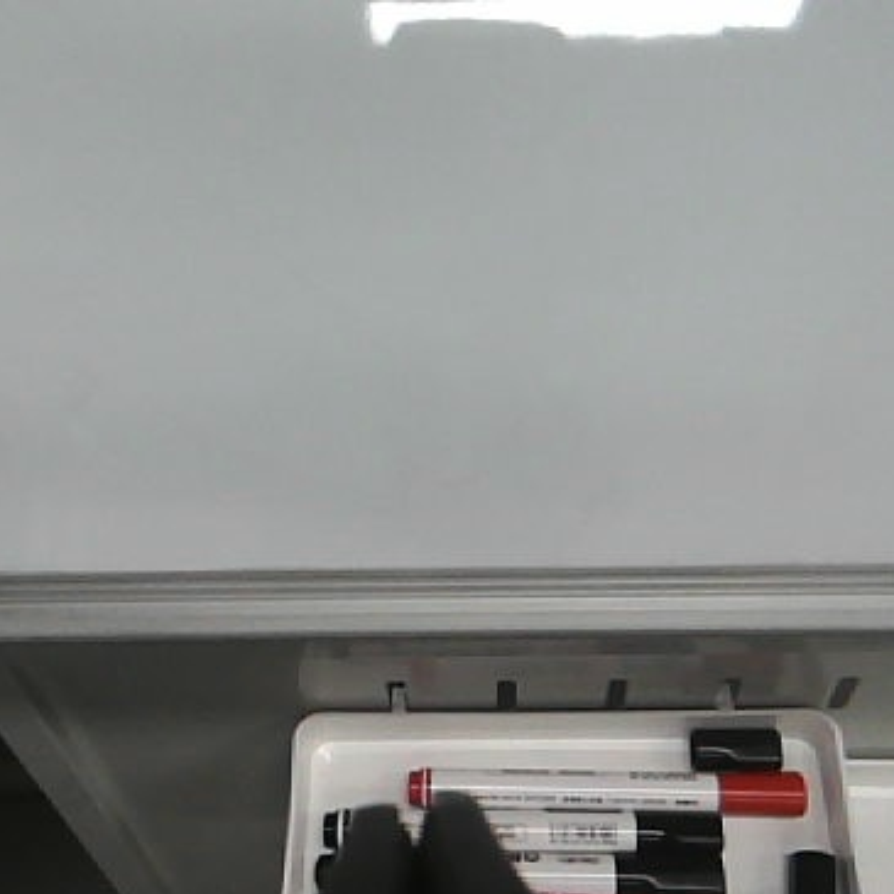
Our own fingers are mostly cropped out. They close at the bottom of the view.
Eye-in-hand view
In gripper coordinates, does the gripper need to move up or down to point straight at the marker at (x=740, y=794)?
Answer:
down
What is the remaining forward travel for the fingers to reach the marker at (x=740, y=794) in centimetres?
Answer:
27
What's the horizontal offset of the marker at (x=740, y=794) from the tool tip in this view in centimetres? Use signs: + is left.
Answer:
-12
